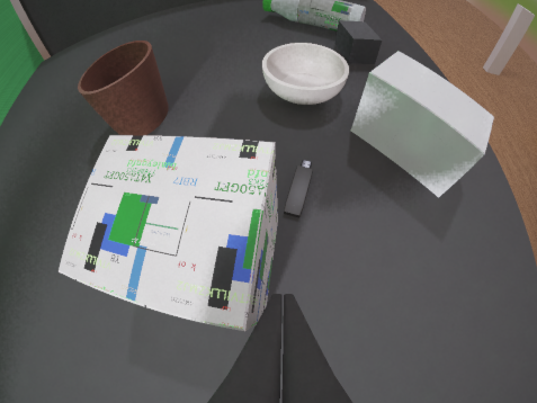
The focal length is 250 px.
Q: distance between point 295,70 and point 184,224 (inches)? 9
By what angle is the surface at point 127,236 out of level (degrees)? 0
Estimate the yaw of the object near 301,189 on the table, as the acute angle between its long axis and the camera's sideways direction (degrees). 73
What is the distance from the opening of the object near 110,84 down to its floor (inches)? 3
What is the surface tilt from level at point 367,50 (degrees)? 90
